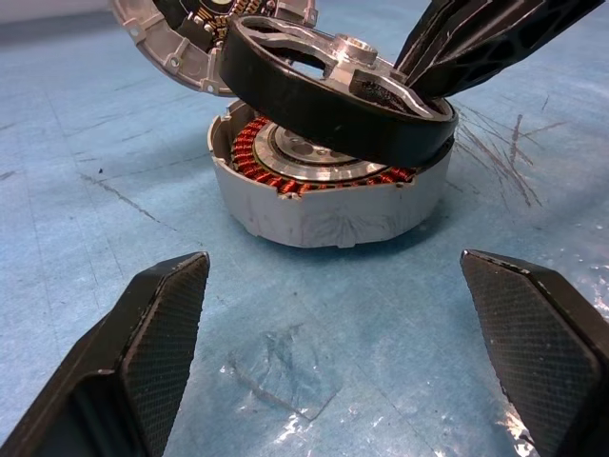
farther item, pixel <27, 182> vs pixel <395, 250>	pixel <27, 182>
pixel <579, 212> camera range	15 cm
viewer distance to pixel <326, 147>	11 cm
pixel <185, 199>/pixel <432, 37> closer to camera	pixel <432, 37>
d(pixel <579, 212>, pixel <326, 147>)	11 cm
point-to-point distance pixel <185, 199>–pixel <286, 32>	8 cm
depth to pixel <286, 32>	13 cm
